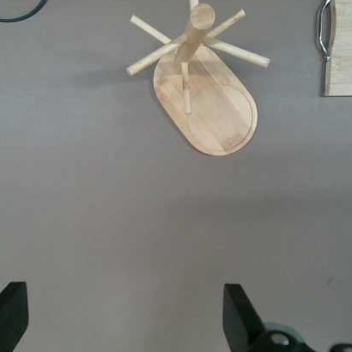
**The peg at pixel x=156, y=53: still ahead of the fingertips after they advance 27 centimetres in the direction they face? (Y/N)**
N

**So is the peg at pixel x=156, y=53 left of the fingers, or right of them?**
Right

